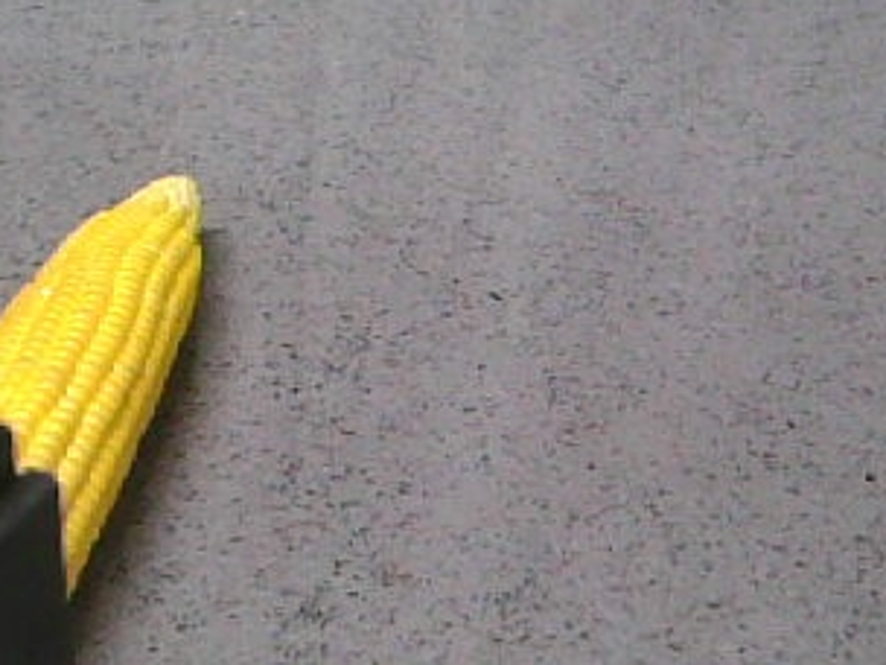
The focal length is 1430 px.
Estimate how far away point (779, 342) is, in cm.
46.7
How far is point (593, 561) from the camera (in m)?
0.384
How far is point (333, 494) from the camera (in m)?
0.392
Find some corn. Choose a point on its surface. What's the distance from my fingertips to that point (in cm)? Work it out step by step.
Where the fingertips would meet: pixel (514, 515), depth ≈ 11.7 cm
Corn: pixel (68, 371), depth ≈ 35.5 cm
Ahead = object depth - fingertip depth = 35.5 - 11.7 = 23.8 cm
Right of the fingertips ≈ -10.4 cm
Down from the fingertips ≈ 3.0 cm
Straight-line distance = √(ahead² + right² + down²) = √(23.8² + (-10.4)² + 3.0²) = 26.1 cm
